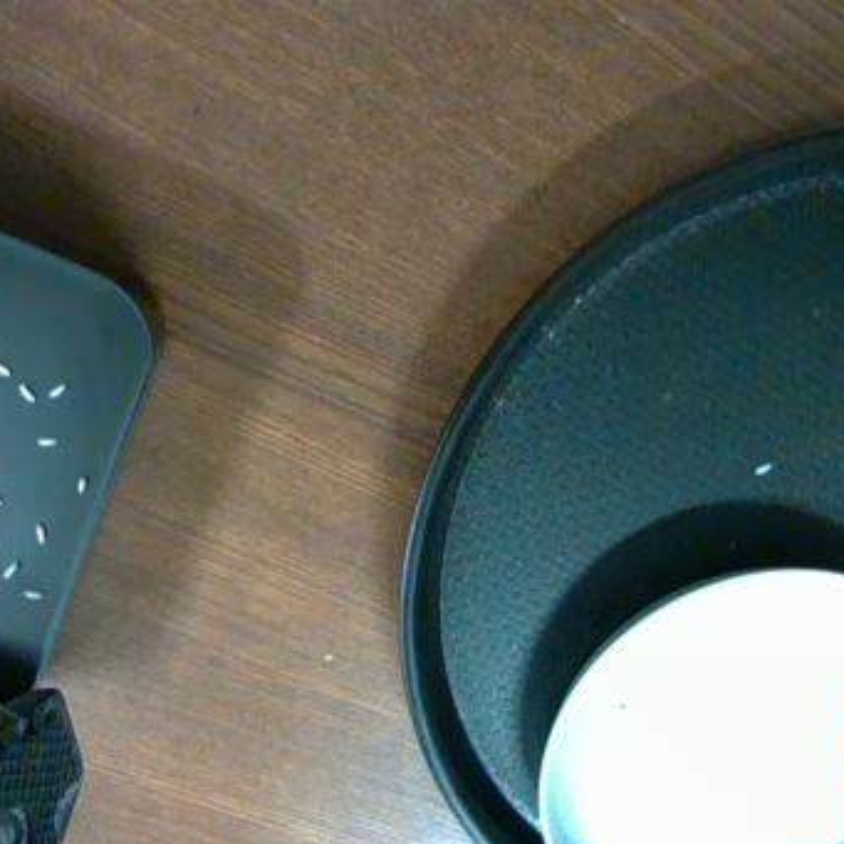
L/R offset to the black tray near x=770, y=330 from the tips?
Right 0.113 meters

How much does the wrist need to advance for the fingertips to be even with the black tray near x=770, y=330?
0.224 meters

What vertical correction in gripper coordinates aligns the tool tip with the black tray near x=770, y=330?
Down 0.023 meters

